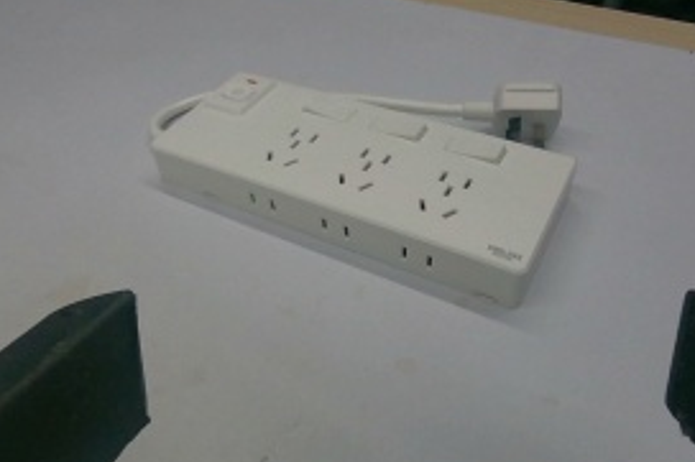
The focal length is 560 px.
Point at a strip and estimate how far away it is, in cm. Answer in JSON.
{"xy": [366, 192], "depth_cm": 27.0}
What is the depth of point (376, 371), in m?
0.232
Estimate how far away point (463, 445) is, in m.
0.208
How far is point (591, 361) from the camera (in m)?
0.228
